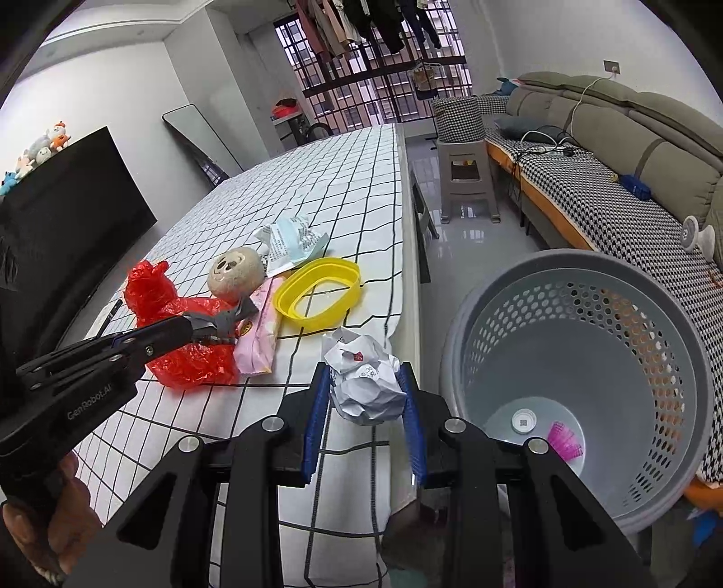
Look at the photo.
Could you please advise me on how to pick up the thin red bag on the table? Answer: Pinch a gathered part of it gently, since the thin material could tear if it is pulled hard.
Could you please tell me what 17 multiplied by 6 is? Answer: 102
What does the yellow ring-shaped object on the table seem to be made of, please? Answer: It looks like plastic.
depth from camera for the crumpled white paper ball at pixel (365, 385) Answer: Its depth is about 10.4 centimeters.
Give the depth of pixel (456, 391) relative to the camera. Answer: Around 16.9 centimeters.
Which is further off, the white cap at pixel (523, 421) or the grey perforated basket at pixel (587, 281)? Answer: The white cap, by depth.
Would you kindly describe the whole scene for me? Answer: This is an indoor room with a long table under a white cover patterned with dark grid lines, and several small items lie on it. A large basket stands beside the table, with a cushioned seat along the right wall. Clothes hang near a barred window at the back, and a dark screen is on the left.
